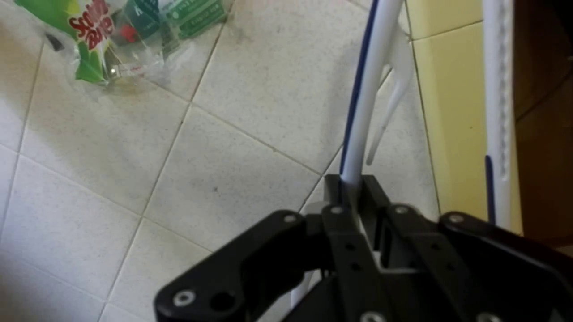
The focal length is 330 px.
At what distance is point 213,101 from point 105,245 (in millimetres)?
168

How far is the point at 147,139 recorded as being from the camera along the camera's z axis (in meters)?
0.250

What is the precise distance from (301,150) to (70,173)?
0.190 m

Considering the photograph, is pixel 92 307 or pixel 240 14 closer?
pixel 240 14

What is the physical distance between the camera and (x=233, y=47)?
220 mm

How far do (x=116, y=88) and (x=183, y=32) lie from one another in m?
0.067

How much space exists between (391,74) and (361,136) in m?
0.080

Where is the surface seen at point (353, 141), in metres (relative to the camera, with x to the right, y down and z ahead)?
(0.031, -0.010, 0.160)

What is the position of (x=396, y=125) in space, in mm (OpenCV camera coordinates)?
(74, -25, 226)

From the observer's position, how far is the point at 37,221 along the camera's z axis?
0.950ft

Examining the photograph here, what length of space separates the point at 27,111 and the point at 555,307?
0.329 meters

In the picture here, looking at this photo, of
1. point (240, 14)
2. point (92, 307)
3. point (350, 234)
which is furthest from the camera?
point (92, 307)

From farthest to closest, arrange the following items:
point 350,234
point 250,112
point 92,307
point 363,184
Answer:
point 92,307
point 250,112
point 363,184
point 350,234

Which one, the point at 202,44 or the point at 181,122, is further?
the point at 181,122

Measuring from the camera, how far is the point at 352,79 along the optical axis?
219 millimetres

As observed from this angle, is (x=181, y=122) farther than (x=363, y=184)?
Yes

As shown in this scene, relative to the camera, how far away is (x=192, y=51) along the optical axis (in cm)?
22.3

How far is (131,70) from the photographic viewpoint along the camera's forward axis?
0.233 m

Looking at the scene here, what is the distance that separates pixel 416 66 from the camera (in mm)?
211

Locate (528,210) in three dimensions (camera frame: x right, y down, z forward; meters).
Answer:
(0.168, 0.034, 0.230)

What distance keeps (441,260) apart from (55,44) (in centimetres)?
27.4

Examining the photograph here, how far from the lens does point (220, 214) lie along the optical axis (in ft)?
0.872

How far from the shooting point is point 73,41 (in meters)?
0.230
